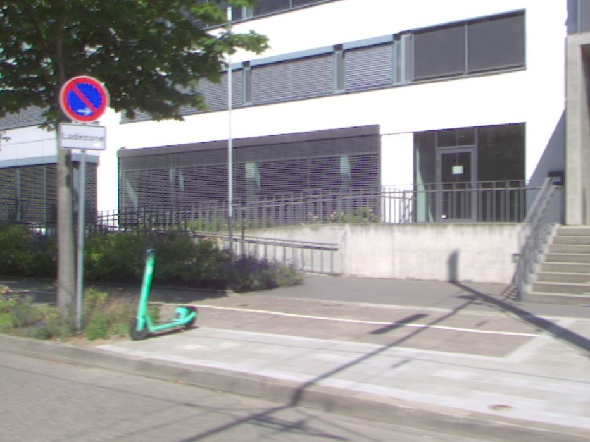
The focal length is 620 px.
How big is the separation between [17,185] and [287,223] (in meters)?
16.1

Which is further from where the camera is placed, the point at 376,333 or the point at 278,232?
the point at 278,232

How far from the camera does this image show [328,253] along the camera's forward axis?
1609cm

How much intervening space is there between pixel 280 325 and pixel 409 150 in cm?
1256

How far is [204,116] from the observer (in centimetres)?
2467

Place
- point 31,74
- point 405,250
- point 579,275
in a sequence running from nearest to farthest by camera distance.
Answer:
point 31,74 < point 579,275 < point 405,250

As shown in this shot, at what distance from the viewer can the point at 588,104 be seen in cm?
1563

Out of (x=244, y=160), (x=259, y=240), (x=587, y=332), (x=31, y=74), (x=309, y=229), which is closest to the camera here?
(x=587, y=332)

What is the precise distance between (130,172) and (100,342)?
70.9 feet

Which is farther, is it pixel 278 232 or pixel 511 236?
pixel 278 232

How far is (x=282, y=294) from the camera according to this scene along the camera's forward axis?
12.2 m

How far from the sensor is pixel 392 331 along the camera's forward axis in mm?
8343

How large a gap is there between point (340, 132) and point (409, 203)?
3.25 m

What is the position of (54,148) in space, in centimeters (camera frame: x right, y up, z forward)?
(-331, 96, 888)

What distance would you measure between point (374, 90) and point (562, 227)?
9287 mm

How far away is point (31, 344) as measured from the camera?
835 centimetres

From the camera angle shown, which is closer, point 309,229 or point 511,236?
point 511,236

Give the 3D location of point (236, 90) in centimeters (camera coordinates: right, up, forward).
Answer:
(-219, 476, 2382)

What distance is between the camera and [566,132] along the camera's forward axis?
48.7ft

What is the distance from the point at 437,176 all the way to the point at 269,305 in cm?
1292

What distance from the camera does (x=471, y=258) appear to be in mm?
13739

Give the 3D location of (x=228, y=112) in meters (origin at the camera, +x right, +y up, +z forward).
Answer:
(-2.48, 3.96, 23.86)

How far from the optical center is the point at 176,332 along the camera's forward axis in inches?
345
